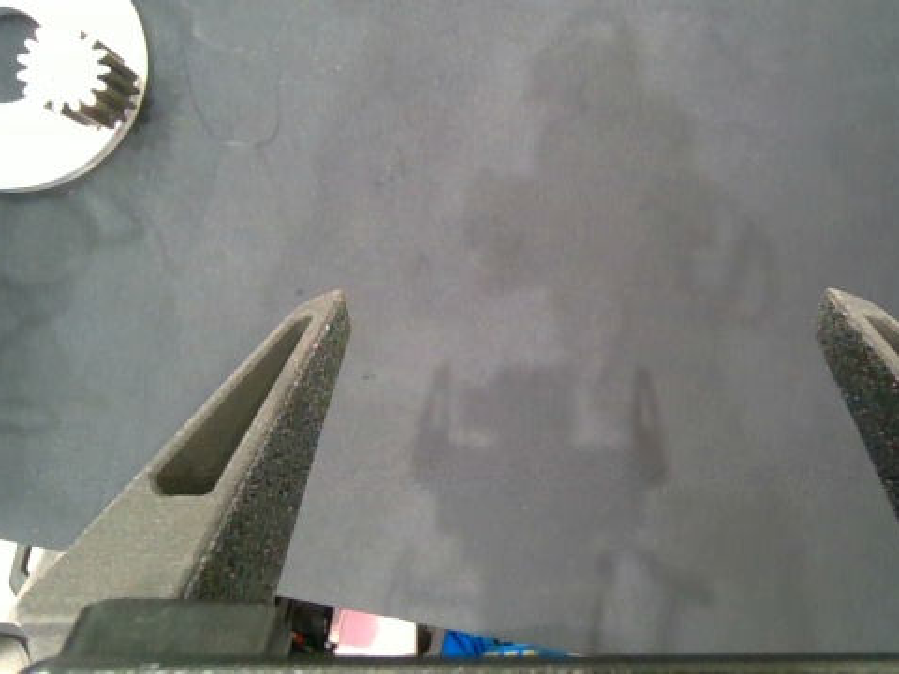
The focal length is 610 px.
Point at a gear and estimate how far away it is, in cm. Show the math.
Position in the image: (75, 75)
Edges: (62, 113), (96, 40)
Size in pixels = √((96 - 62)² + (113 - 40)²) = 81 px
Real size ≈ 3.8 cm
Depth = focal length · real size / size in pixels = 610 · 3.8 / 81 = 28.6 cm
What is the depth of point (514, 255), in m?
0.325
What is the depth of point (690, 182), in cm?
32.9
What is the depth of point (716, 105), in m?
0.330
